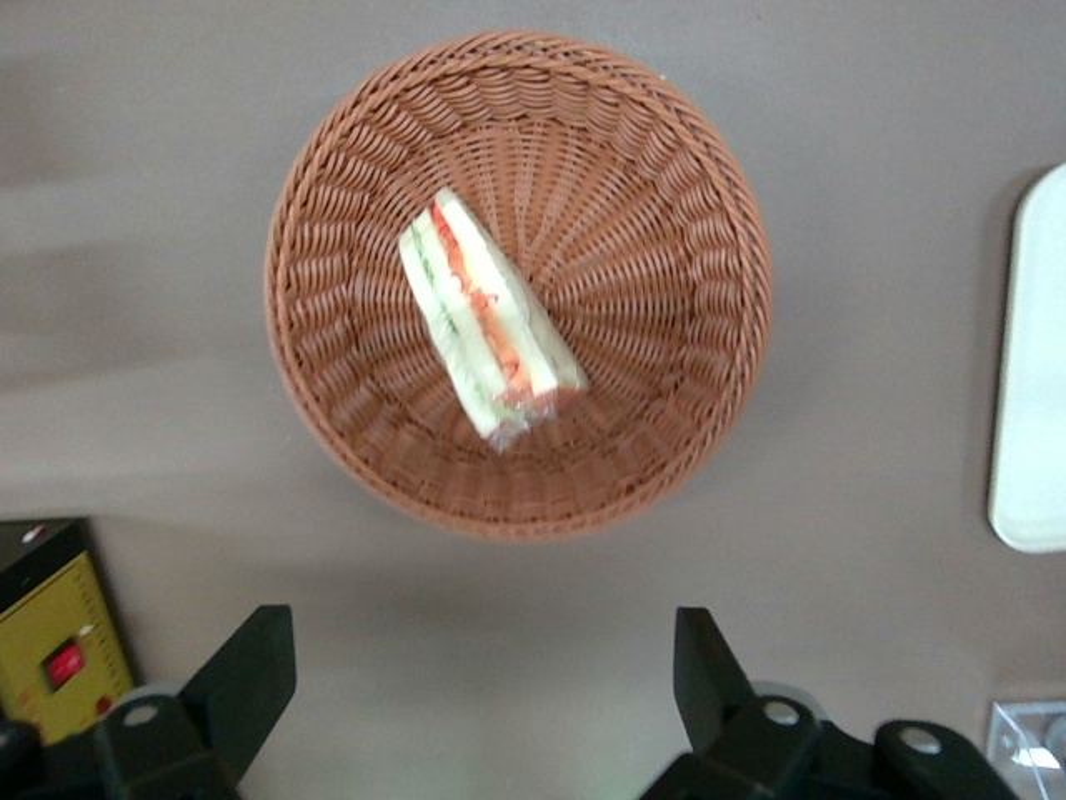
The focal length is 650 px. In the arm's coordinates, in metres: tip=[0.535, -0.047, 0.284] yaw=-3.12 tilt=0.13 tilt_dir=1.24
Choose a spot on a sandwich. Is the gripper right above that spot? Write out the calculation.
Sandwich: pixel (483, 325)
Going straight down, the gripper lands at: (525, 420)
Error right in the picture: about -0.022 m
Error up in the picture: about 0.042 m
Picture right, in the arm's axes = (cos(yaw), sin(yaw)) = (cos(-3.12), sin(-3.12)) = (-1.000, -0.022)
Picture up, in the arm's axes = (-sin(yaw), cos(yaw)) = (0.022, -1.000)
Move = error right * picture right + error up * picture up = -0.022 * (-1.000, -0.022) + 0.042 * (0.022, -1.000) = (0.023, -0.042) m
New position = tip + move = (0.535, -0.047) + (0.023, -0.042) = (0.558, -0.089) m
Distance to move = sqrt(0.023^2 + (-0.042)^2) = 0.048 m
Lined up (within 0.02 m)? 0.048 >= 0.02, so no
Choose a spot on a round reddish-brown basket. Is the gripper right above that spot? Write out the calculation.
Round reddish-brown basket: pixel (667, 250)
Going straight down, the gripper lands at: (525, 420)
Error right in the picture: about 0.082 m
Error up in the picture: about 0.074 m
Picture right, in the arm's axes = (cos(yaw), sin(yaw)) = (cos(-3.12), sin(-3.12)) = (-1.000, -0.022)
Picture up, in the arm's axes = (-sin(yaw), cos(yaw)) = (0.022, -1.000)
Move = error right * picture right + error up * picture up = 0.082 * (-1.000, -0.022) + 0.074 * (0.022, -1.000) = (-0.080, -0.076) m
New position = tip + move = (0.535, -0.047) + (-0.080, -0.076) = (0.455, -0.123) m
Distance to move = sqrt((-0.080)^2 + (-0.076)^2) = 0.110 m
Lined up (within 0.02 m)? 0.110 >= 0.02, so no
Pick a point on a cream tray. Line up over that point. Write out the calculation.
Cream tray: pixel (1031, 384)
Going straight down, the gripper lands at: (525, 420)
Error right in the picture: about 0.332 m
Error up in the picture: about -0.015 m (as if seen from straight overhead; perspective puts the point's pixel above the landing spot)
Picture right, in the arm's axes = (cos(yaw), sin(yaw)) = (cos(-3.12), sin(-3.12)) = (-1.000, -0.022)
Picture up, in the arm's axes = (-sin(yaw), cos(yaw)) = (0.022, -1.000)
Move = error right * picture right + error up * picture up = 0.332 * (-1.000, -0.022) + (-0.015) * (0.022, -1.000) = (-0.332, 0.008) m
New position = tip + move = (0.535, -0.047) + (-0.332, 0.008) = (0.203, -0.039) m
Distance to move = sqrt((-0.332)^2 + 0.008^2) = 0.332 m
Lined up already (within 0.02 m)? 0.332 >= 0.02, so no
